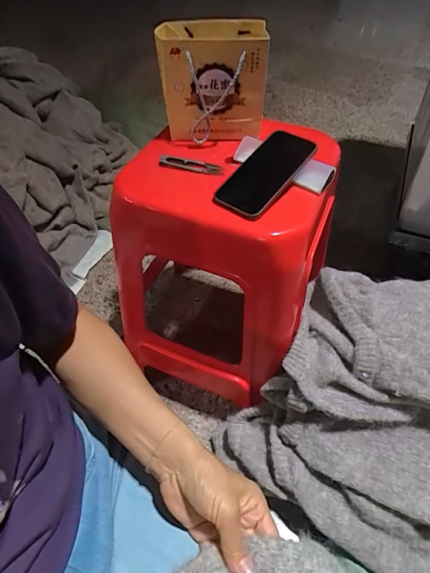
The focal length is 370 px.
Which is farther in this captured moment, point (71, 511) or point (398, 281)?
point (398, 281)

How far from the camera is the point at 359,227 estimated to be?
1161mm

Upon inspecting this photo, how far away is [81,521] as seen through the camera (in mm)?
337

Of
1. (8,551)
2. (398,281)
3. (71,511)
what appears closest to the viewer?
(8,551)

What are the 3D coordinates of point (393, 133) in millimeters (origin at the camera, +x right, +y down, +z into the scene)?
(714, -613, 1467)

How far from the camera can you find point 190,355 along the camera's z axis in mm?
709

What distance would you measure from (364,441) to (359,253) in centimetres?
71.1

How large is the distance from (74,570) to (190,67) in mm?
591

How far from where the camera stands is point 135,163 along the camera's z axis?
548 millimetres

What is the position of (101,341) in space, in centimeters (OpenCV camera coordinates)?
(-12.2, 5.9, 39.4)

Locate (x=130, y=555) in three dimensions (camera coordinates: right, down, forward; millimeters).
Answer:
(-81, 259, 352)

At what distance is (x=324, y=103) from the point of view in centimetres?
157.8

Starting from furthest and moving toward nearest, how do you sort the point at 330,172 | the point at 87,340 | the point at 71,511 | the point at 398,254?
the point at 398,254 → the point at 330,172 → the point at 87,340 → the point at 71,511

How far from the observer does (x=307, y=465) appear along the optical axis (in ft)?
2.09

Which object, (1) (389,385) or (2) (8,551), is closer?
(2) (8,551)

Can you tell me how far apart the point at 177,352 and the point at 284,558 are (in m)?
0.43

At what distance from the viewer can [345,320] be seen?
61.2 cm

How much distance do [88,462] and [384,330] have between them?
47.6cm

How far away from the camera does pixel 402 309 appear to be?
0.61 metres

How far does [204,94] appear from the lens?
0.54 metres

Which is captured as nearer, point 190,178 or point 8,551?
point 8,551

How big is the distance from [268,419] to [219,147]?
1.643 feet

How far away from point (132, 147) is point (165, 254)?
92.7 centimetres
